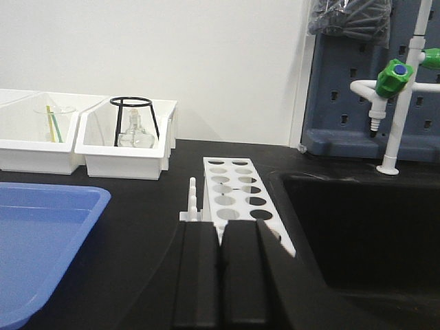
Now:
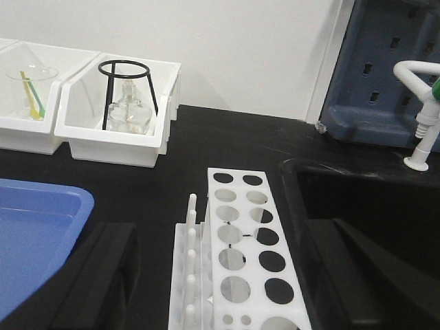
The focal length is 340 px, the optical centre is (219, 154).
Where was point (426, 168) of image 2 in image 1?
[397, 173]
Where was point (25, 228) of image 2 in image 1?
[52, 219]
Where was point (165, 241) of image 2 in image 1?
[171, 224]
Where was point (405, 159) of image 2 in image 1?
[378, 167]
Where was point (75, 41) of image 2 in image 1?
[87, 91]
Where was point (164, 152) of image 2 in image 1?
[166, 168]
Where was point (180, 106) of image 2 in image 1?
[178, 139]
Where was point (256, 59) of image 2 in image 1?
[240, 95]
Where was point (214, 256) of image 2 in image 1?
[210, 199]
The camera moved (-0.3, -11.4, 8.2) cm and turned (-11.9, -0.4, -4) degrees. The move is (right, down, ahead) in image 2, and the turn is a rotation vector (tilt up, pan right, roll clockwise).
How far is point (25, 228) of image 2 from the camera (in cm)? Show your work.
Match in image 1: (52, 219)
Lens distortion: small
Without the rotation = (52, 219) rotated by (11.9, 0.4, 4) degrees = (56, 136)
Parallax in y = 136 - 228 = -92 px
Pixels from centre = 136 - 154 = -18 px
Depth = (focal length * move down - pixels from centre * move ahead) / parallax = (340 * (-11.4) - (-18) * 8.2) / (-92) = (-3876 - (-147.6)) / (-92) = -3728.4 / (-92) = 40.5 cm
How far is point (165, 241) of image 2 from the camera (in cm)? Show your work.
Match in image 1: (171, 224)
Lens distortion: small
Without the rotation = (171, 224) rotated by (11.9, 0.4, 4) degrees = (172, 149)
Parallax in y = 149 - 241 = -92 px
Pixels from centre = 149 - 154 = -5 px
Depth = (focal length * move down - pixels from centre * move ahead) / parallax = (340 * (-11.4) - (-5) * 8.2) / (-92) = (-3876 - (-41)) / (-92) = -3835 / (-92) = 41.7 cm
